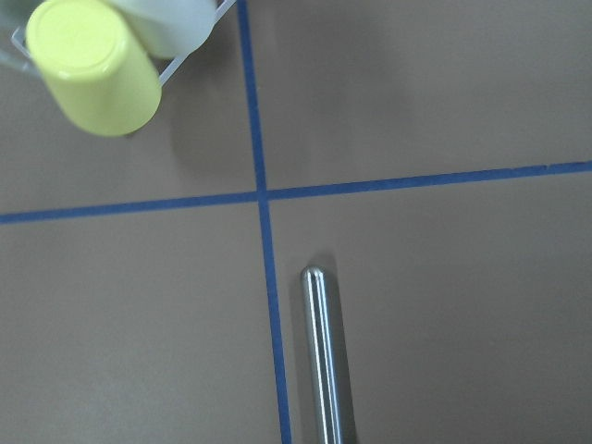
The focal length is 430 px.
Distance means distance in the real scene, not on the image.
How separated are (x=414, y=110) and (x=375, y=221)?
111 mm

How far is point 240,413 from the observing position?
423 millimetres

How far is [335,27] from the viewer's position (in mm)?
403

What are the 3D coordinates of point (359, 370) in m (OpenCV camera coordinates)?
(0.061, 0.141, 0.417)

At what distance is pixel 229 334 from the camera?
419 millimetres

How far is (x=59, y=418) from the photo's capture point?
0.430 metres

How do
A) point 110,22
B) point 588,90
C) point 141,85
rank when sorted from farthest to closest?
point 588,90 > point 141,85 > point 110,22

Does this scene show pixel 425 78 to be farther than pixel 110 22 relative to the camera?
Yes

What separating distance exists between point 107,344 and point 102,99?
24.7 cm

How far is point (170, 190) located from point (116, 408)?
0.736ft

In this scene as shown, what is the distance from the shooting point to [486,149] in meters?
0.404

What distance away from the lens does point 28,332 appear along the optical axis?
42.6cm

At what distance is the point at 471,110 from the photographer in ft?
1.320

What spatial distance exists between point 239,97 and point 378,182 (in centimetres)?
15.5

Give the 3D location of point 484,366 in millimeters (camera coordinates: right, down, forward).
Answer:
(181, 137, 413)

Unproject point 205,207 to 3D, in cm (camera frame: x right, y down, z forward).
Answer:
(-8.7, -1.6, 41.5)

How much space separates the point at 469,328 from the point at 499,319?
3.0 centimetres

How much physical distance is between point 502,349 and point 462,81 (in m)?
0.257

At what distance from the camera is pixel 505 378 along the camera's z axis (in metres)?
0.413

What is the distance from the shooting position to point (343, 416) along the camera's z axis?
0.418 m

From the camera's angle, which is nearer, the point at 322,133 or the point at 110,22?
the point at 110,22

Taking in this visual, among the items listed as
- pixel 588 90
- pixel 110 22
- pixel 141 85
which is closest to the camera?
pixel 110 22
